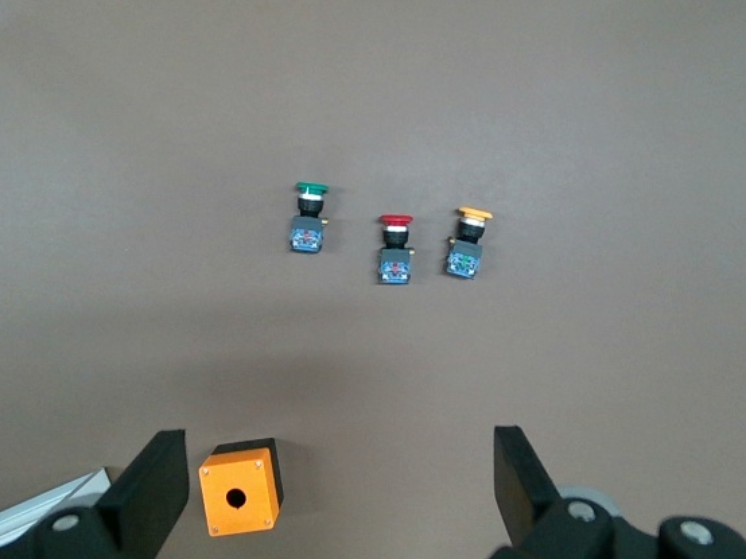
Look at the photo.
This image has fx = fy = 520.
How wide does the hand have to open to take the orange box seen at (241,480)?

8.4 cm.

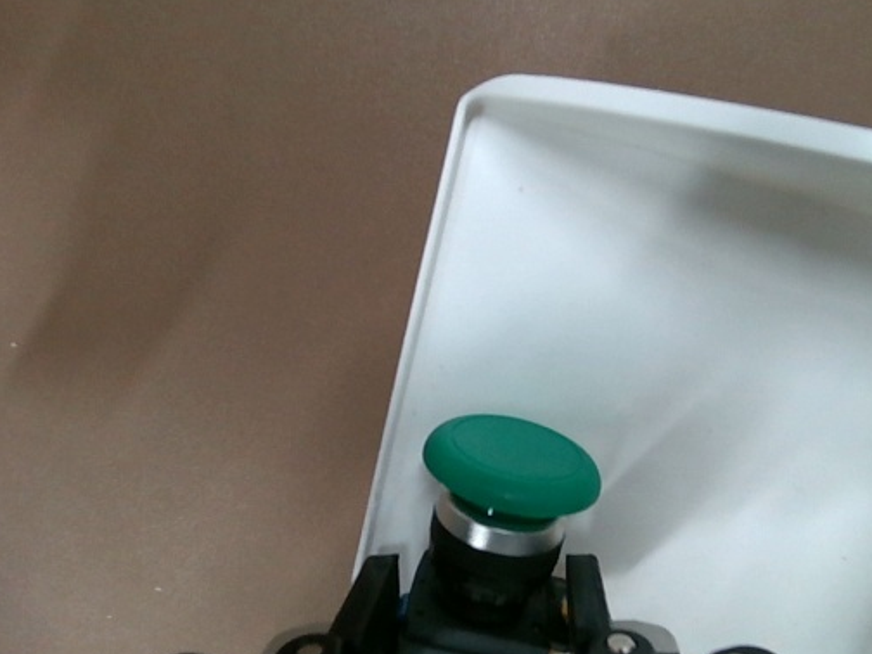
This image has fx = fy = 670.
How wide does the hand have to open to take the green button seen at (507,466)?

3.7 cm.

